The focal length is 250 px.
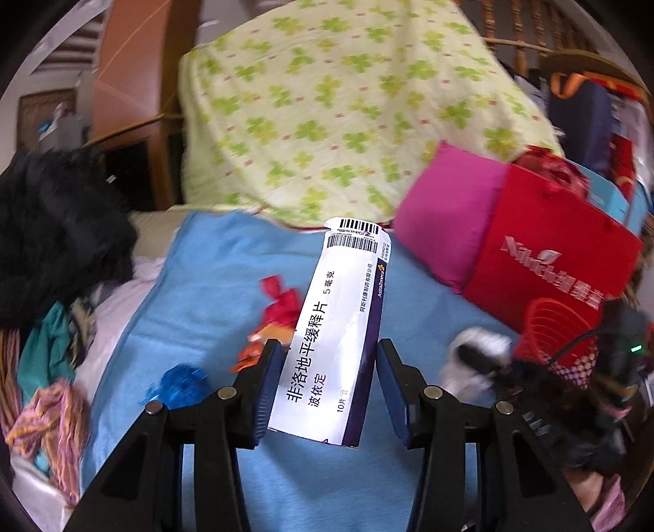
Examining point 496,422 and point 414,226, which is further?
point 414,226

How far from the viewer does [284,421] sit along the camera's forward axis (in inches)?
3.73

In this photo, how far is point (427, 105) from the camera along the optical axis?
25.54 inches

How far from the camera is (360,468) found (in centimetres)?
24.6

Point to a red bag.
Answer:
(543,262)

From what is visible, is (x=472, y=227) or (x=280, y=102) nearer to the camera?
(x=472, y=227)

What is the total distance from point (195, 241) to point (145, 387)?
437 millimetres

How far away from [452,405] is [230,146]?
993mm

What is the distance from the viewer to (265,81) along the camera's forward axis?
29.88 inches

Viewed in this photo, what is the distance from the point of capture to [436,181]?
2.016 ft

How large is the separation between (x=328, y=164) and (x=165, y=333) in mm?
837

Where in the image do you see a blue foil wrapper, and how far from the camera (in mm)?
[182, 383], 270 mm

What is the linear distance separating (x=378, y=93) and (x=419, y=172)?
0.395m

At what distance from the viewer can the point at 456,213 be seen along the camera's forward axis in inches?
20.52

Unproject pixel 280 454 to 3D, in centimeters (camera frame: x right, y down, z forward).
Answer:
(-5.8, 21.9, 25.9)

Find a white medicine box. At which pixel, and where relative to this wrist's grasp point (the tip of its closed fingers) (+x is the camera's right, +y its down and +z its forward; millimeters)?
[334, 327], offset (4, -13, -15)

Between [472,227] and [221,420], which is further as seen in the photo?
[472,227]

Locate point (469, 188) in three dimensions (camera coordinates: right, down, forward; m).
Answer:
(0.347, -0.224, 0.508)

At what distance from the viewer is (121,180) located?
0.732 meters

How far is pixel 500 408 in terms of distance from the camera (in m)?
0.060

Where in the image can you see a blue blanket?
[212, 287]
